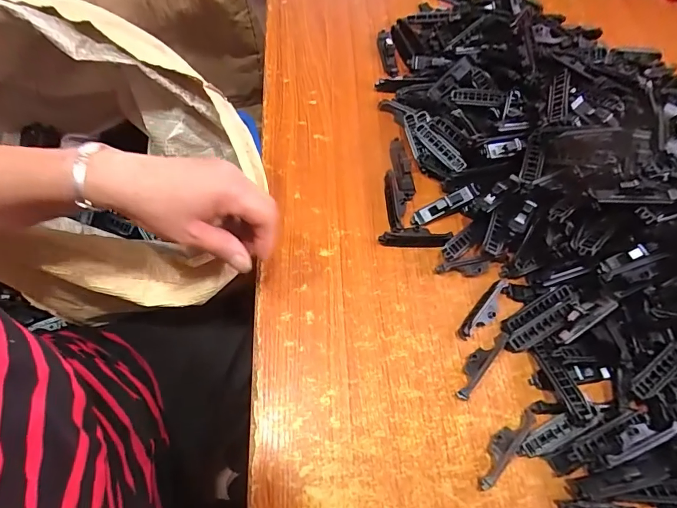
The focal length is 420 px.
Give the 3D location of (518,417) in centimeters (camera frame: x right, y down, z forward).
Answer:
(16.8, 15.4, 40.5)

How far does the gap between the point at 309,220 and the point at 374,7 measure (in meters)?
0.37

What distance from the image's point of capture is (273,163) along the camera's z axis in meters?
0.49

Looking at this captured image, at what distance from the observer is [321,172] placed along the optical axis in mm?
492

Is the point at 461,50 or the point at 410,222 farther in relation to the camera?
the point at 461,50

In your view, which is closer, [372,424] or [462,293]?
[372,424]

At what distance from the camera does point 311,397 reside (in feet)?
1.26

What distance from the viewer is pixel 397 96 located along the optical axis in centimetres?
53.9

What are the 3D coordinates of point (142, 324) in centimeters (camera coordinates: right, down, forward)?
(-24.0, 8.6, 49.1)

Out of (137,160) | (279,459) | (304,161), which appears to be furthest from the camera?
(304,161)

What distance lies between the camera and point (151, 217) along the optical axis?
0.30 metres

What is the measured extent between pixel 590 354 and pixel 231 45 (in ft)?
2.43

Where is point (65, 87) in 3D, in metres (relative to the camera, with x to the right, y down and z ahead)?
(-0.330, -0.200, 0.478)

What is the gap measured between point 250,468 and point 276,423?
42 mm

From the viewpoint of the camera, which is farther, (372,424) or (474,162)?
(474,162)

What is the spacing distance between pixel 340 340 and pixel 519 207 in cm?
23.7

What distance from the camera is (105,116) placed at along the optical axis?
52.6cm

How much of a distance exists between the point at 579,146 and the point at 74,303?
59.1cm

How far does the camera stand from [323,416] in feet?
1.25

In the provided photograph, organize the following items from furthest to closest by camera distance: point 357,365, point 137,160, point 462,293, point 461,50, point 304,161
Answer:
1. point 461,50
2. point 304,161
3. point 462,293
4. point 357,365
5. point 137,160

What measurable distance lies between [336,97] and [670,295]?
428 mm

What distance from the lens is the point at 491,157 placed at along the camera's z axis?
0.48 meters

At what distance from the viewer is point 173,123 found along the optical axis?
1.428ft
